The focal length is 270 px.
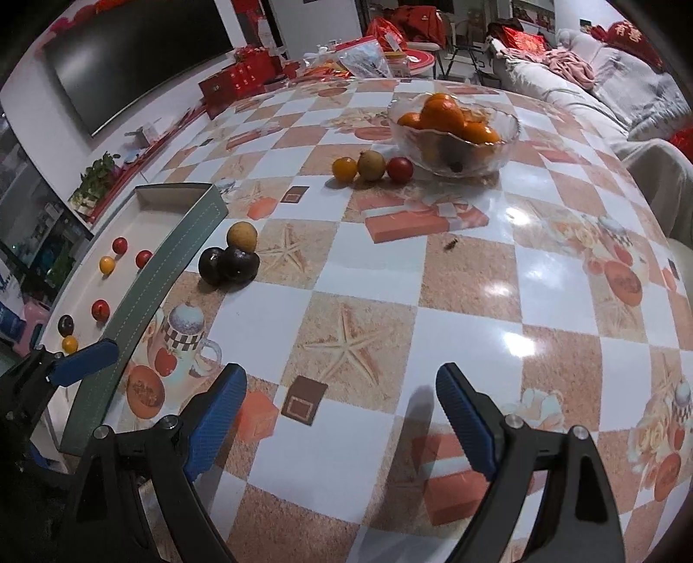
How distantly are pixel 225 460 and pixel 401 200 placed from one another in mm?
222

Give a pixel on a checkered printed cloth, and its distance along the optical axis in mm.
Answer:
(433, 282), 157 mm

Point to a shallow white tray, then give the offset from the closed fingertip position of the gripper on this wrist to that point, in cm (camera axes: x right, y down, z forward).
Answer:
[191, 225], offset (-13.1, -9.8, 7.2)

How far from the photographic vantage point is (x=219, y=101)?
1.637 m

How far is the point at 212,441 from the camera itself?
0.250ft

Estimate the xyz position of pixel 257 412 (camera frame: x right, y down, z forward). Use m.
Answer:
(-0.047, 0.067, 0.137)

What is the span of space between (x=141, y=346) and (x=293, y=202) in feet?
0.600

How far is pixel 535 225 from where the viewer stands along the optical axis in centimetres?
16.3

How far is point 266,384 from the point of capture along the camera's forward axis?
0.475 feet

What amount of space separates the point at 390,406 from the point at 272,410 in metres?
0.065

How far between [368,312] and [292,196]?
138 millimetres

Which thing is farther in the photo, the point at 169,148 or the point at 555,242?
the point at 169,148

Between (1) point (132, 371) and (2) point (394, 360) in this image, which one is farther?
(1) point (132, 371)

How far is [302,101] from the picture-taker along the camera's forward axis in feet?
1.233

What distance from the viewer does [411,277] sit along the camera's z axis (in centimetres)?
16.2

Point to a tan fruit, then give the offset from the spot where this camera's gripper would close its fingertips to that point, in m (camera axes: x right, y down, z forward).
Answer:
(243, 235), offset (-0.072, -0.081, 0.053)

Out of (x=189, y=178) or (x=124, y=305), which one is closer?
(x=124, y=305)

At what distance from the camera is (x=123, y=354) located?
16.4cm

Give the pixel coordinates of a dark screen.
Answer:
(139,56)

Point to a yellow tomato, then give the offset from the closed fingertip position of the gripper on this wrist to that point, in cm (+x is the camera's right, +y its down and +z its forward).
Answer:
(344, 168), offset (0.3, -14.7, 8.3)

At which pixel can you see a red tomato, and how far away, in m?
(399,169), 0.200 m

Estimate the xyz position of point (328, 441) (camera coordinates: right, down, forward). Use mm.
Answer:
(-6, 75, 122)

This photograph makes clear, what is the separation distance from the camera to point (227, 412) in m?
0.092
